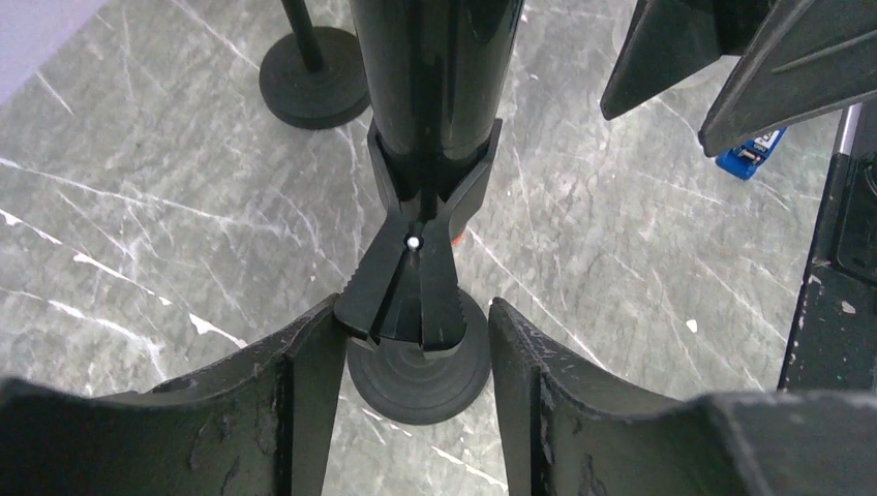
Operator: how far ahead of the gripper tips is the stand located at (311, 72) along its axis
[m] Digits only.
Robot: 0.298
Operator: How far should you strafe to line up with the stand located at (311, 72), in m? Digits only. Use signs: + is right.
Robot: -0.111
